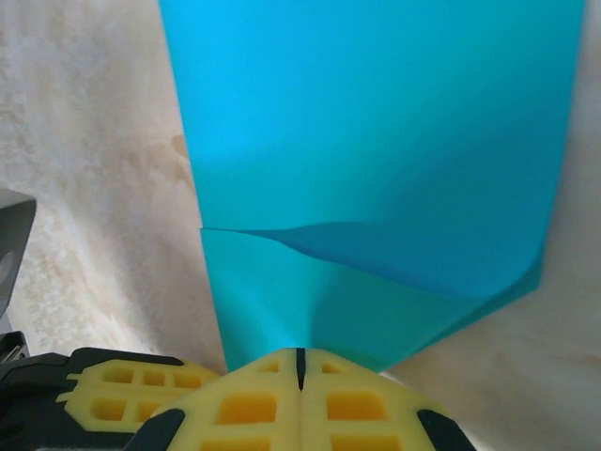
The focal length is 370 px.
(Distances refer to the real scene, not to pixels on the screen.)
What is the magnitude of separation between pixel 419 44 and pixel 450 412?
0.081 meters

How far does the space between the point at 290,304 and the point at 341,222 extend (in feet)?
0.108

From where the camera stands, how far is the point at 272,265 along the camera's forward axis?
0.359 feet

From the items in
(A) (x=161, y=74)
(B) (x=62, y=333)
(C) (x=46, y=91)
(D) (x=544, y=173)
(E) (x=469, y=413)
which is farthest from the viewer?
(B) (x=62, y=333)

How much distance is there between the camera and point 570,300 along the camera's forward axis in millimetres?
64

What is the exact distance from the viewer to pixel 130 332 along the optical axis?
0.688ft

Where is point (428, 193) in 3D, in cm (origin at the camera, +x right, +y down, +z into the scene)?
(2.6, -0.7, 7.5)

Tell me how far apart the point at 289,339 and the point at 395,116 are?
0.237ft

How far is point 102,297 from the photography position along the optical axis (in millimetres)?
223

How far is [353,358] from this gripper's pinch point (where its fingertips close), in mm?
14

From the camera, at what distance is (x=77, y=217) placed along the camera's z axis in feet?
0.700

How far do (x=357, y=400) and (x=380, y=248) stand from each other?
1.28 inches

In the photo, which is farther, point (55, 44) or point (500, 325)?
point (55, 44)

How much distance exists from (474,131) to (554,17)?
0.019 meters

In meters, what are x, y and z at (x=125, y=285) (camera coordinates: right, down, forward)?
(-0.093, 0.029, 0.194)

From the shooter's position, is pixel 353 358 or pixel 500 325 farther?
pixel 353 358

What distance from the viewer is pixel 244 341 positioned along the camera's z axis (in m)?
0.130

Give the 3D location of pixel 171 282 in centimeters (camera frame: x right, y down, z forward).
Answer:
(-5.6, 2.3, 15.9)

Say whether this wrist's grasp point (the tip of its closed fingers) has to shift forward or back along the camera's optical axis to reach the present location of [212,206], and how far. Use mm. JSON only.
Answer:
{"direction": "forward", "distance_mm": 30}

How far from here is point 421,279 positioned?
8.0 cm

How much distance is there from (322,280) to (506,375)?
1.81 inches

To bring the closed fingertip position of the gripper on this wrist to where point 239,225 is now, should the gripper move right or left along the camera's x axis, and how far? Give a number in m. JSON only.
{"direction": "left", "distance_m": 0.020}

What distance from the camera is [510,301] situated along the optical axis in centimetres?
7.0

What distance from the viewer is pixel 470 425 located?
0.274 feet

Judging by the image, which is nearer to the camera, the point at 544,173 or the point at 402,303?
the point at 544,173

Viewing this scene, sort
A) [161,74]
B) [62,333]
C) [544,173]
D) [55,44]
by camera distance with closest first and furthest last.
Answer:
[544,173]
[161,74]
[55,44]
[62,333]

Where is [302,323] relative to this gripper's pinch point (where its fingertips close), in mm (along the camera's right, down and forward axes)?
(0, -8, 14)
